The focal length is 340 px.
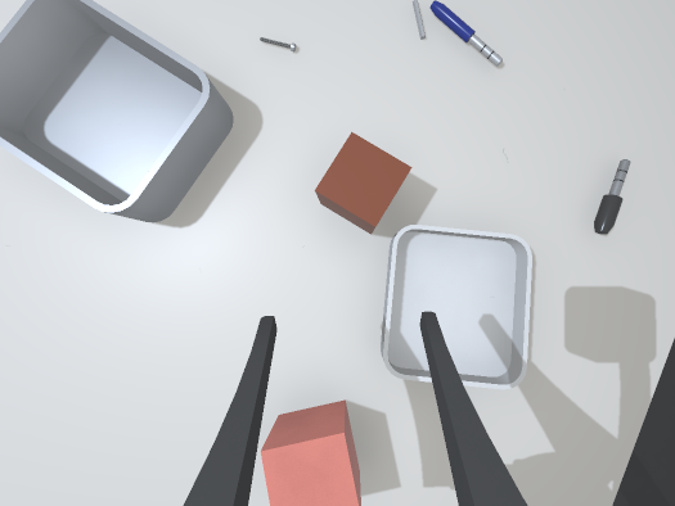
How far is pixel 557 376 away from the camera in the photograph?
234 millimetres

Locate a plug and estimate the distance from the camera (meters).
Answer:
(611, 202), 0.227 meters

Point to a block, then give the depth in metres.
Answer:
(311,471), 0.192 metres

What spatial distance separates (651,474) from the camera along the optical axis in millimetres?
871

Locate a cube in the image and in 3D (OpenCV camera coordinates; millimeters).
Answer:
[361, 183], at (16, -43, 203)

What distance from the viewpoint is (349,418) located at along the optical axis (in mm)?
238

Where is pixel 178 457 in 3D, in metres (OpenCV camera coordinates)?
(-0.108, 0.139, 0.243)

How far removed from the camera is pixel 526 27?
0.246m

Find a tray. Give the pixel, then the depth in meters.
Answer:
[463,302], 0.236 meters

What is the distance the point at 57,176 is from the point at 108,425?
170 mm

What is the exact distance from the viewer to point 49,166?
0.219 metres

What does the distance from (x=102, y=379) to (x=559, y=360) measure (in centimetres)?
32.2

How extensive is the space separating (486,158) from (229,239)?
19.9cm

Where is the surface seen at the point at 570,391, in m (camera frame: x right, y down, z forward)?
(0.164, 0.096, 0.233)

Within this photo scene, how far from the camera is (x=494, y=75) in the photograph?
246mm

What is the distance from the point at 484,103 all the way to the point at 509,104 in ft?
0.064

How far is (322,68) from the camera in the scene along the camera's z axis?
0.252 meters

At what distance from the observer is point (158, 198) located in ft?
0.742

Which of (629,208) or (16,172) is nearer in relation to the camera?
(629,208)

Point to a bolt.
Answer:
(279, 44)
